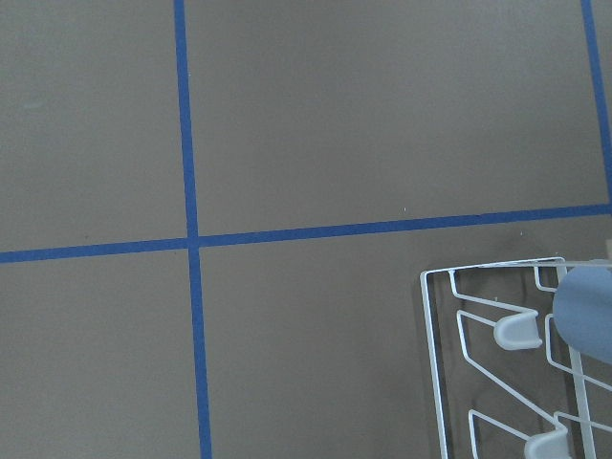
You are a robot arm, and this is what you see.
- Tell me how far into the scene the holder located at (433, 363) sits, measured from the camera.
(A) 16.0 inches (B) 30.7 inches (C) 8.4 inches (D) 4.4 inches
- (A)
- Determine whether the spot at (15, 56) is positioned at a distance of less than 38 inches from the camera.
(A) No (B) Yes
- (B)
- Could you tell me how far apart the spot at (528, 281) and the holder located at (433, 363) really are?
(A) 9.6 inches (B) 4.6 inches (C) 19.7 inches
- (B)
